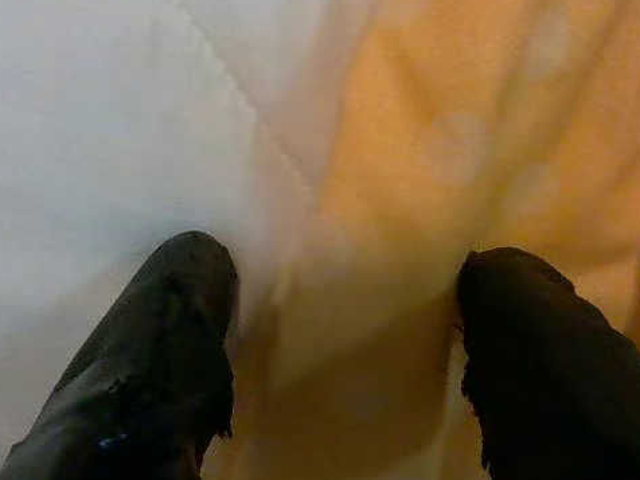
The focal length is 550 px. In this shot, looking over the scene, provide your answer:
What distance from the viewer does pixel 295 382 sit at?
0.10 metres

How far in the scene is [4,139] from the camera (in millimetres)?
82

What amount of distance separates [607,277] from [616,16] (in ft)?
0.16

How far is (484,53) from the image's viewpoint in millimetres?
88

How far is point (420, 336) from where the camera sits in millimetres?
99

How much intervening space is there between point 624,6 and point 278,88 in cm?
5.9

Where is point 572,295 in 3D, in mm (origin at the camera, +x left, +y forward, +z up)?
(-39, 85, -8)

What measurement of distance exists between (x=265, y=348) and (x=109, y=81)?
2.10 inches

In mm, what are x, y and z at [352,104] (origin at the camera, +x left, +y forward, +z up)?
(-5, 91, 23)

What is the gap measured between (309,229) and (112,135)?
3.6 cm

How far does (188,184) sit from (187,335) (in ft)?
0.10

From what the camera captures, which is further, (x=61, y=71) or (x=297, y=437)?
(x=297, y=437)

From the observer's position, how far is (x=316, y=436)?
10.4 centimetres

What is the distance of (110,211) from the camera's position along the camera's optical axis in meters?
0.09

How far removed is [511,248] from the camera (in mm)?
99

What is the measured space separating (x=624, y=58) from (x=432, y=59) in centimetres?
3.5

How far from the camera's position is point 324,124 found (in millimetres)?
92

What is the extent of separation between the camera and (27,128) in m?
0.08

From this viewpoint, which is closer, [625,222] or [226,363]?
[226,363]

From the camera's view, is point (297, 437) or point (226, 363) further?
point (297, 437)

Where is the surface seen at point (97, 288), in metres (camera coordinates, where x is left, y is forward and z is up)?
(0.038, 0.093, -0.008)
